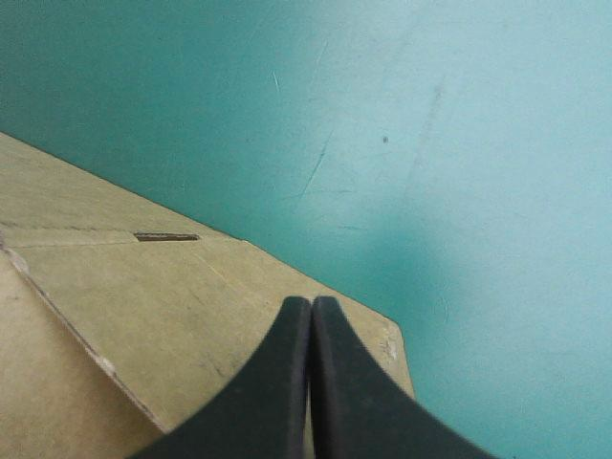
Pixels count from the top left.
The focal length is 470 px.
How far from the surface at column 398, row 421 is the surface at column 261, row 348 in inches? 1.2 inches.
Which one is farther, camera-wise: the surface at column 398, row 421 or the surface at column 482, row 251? The surface at column 482, row 251.
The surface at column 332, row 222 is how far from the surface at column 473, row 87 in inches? 4.2 inches.
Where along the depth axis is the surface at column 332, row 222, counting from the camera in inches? 10.8 inches.
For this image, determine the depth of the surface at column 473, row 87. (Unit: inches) 10.2 inches.
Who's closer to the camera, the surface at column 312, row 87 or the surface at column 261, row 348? The surface at column 261, row 348.
